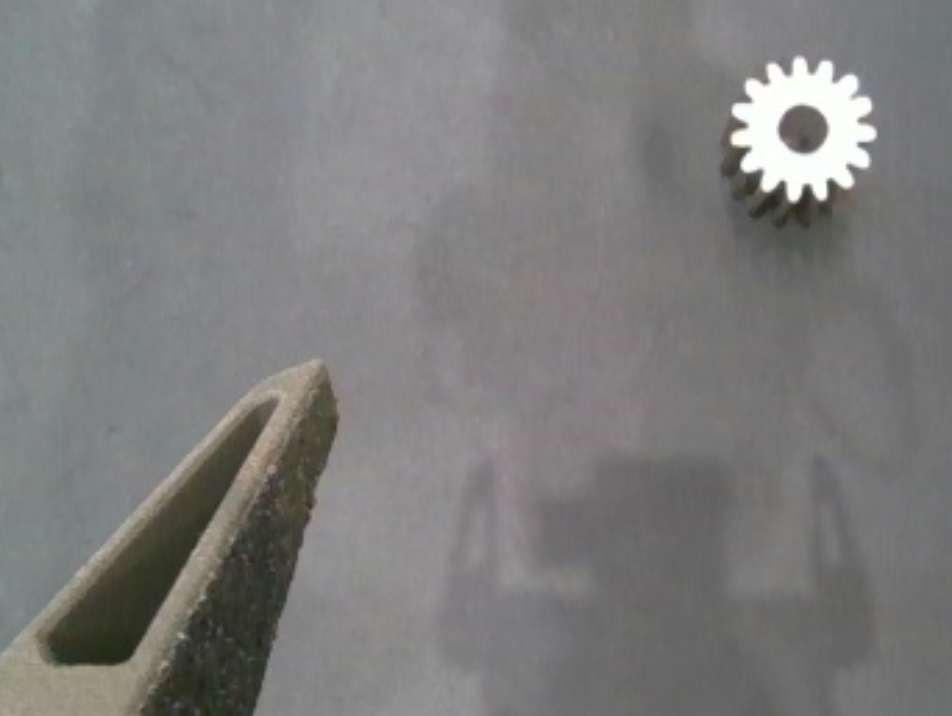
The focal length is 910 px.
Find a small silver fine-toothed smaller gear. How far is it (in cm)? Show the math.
Position in the image: (800, 135)
Edge pixels: (773, 217), (824, 63)
Size in pixels = sqrt((824 - 773)**2 + (217 - 63)**2) = 162 px
Real size ~ 4.5 cm
Depth = focal length * real size / size in pixels = 910 * 4.5 / 162 = 25.3 cm
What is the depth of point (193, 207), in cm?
28.2
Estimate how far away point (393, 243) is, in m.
0.28
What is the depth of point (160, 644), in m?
0.08
